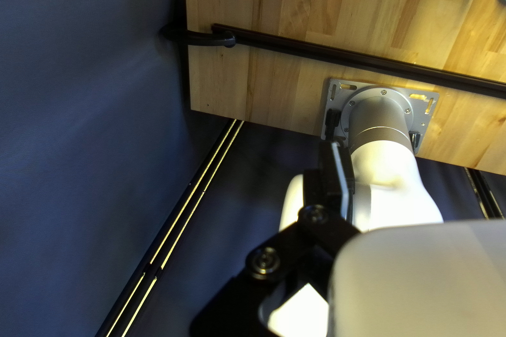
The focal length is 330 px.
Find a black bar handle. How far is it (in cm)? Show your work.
Position in the image: (176, 33)
Edge pixels: (160, 31), (236, 41)
Size in the image = sqrt((236 - 160)**2 + (41 - 31)**2) = 77 px
Physical size ~ 12.0 cm
Depth = focal length * physical size / size in the image = 330 * 12.0 / 77 = 51.4 cm
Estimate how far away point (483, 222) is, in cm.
8.0
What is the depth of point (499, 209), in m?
0.73
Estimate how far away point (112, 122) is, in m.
0.45
